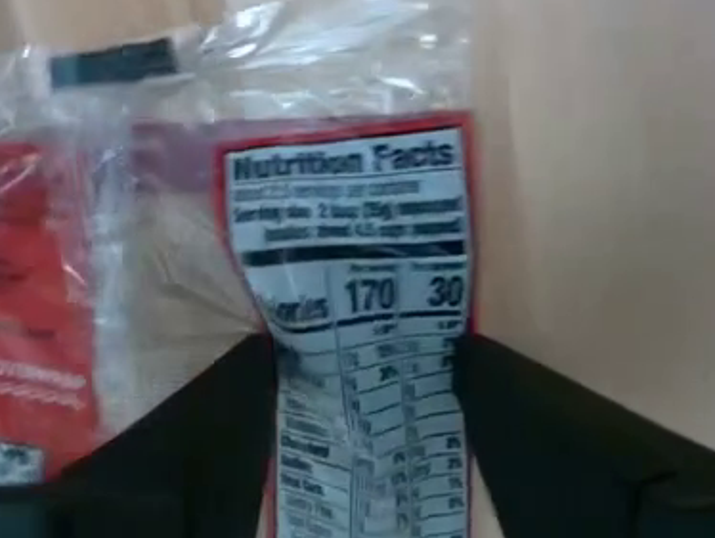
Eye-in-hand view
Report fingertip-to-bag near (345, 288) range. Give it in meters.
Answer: about 0.024 m
